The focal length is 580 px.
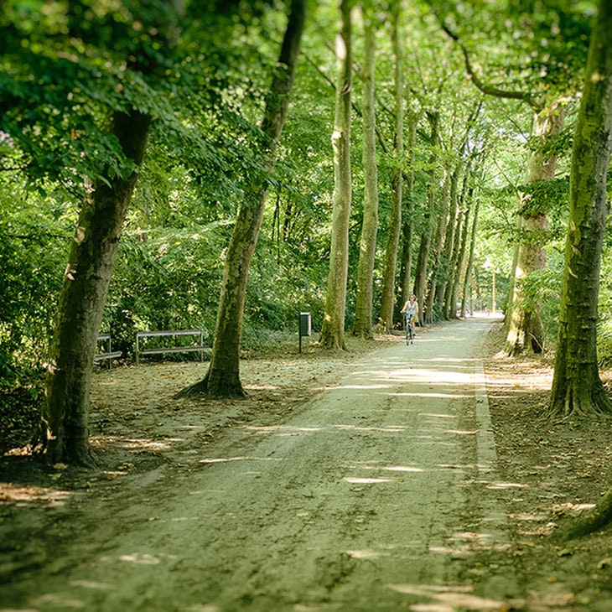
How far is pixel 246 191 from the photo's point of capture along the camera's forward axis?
321 inches

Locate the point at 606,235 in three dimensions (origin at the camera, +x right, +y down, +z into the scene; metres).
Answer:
(6.56, -1.55, 12.75)

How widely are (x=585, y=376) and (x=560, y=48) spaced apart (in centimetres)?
581

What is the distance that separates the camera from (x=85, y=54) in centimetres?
387

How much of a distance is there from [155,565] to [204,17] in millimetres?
3745

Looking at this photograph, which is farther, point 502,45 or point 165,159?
point 165,159

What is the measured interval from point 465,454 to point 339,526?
298 cm

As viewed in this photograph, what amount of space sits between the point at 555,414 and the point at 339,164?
38.6 feet

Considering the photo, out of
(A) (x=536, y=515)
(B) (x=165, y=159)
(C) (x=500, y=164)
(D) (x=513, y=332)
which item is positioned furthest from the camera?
(C) (x=500, y=164)

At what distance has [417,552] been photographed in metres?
4.54

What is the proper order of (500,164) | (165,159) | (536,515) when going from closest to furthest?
(536,515) < (165,159) < (500,164)

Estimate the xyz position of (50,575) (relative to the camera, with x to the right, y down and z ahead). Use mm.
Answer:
(-1665, 1758, 3807)

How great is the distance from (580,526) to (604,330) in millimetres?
7685

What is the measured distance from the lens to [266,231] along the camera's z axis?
32.8 meters

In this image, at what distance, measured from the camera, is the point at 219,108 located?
578 cm

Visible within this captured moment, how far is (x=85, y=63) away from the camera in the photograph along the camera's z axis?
3.93 meters

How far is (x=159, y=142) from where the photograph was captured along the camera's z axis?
710cm

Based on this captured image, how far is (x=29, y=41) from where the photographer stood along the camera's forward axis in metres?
3.54

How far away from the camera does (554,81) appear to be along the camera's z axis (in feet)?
16.6

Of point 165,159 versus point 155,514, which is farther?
point 165,159

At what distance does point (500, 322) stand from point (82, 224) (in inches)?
1754

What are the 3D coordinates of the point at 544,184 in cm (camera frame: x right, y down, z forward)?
(482, -247, 1180)

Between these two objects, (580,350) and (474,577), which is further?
(580,350)
